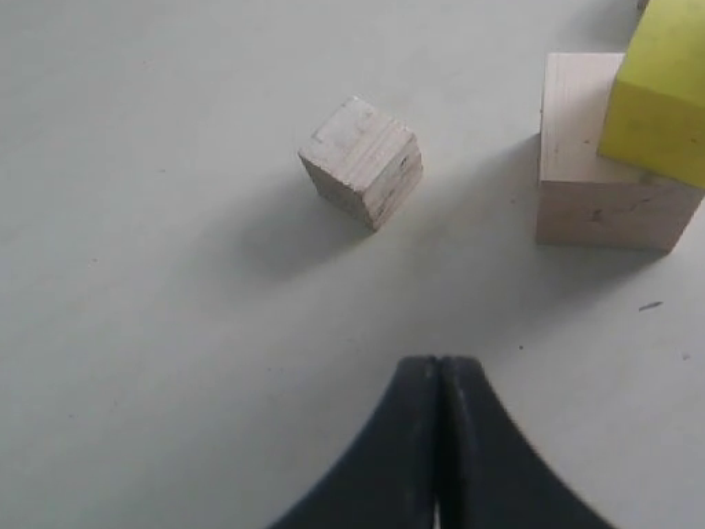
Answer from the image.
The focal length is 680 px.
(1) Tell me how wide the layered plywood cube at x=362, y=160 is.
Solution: about 6.5 cm
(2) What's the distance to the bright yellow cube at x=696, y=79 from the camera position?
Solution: about 27.7 cm
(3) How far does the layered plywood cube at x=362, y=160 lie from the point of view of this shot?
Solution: about 38.2 cm
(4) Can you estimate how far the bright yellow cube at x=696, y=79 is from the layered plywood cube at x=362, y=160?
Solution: about 18.2 cm
